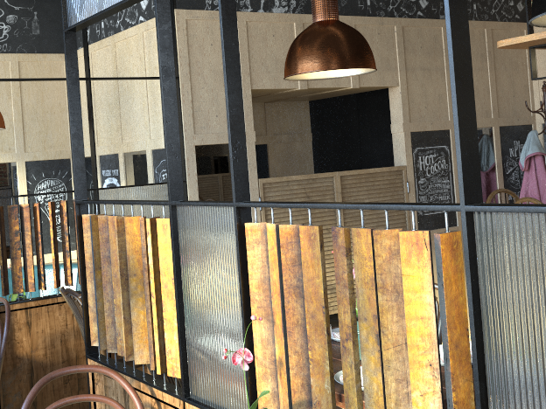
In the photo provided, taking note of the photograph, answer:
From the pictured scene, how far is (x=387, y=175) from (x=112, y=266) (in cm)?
354

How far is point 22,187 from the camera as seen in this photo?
19.6 feet

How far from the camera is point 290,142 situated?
22.1 feet

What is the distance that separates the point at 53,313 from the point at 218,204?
8.44 feet

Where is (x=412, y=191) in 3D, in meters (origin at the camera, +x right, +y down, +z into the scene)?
(1.05, -0.10, 6.10)

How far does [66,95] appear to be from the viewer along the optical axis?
6210 mm

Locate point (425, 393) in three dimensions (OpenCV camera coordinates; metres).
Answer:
(0.30, 0.37, 1.63)

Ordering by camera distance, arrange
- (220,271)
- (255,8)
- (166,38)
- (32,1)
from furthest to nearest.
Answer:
1. (32,1)
2. (255,8)
3. (166,38)
4. (220,271)

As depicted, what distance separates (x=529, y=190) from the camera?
6586mm

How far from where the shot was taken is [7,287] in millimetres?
4199

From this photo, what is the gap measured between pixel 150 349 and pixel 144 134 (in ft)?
9.71

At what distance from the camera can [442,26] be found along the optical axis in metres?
6.31

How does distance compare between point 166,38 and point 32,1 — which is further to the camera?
point 32,1

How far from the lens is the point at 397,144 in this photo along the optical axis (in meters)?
6.11

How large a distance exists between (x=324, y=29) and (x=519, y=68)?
14.2 feet

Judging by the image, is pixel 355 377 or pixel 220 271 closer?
pixel 355 377

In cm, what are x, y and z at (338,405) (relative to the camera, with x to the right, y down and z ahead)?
(23, 73, 295)

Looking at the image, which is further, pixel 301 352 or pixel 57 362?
pixel 57 362

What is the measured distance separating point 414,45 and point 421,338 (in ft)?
15.8

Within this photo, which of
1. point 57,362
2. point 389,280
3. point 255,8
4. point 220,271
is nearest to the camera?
point 389,280

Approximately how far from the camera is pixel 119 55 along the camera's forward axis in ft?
18.0

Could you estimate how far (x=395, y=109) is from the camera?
6.08 meters

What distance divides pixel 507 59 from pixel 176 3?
10.6 ft
